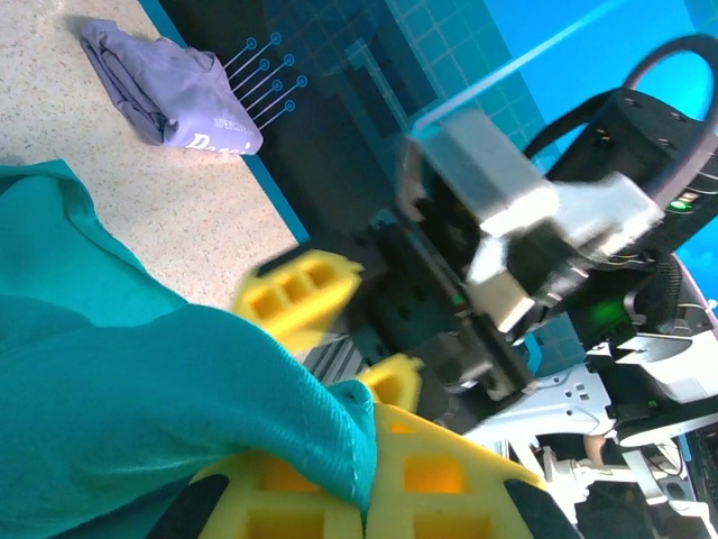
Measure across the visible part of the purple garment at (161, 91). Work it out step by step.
True span ≈ 22.8 cm
Endpoints: (95, 70), (252, 120)
Apparent span = √((252 - 95)² + (120 - 70)²) = 165 px
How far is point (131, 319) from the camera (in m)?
0.401
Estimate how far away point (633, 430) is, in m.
0.411
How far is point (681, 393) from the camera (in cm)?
37.7
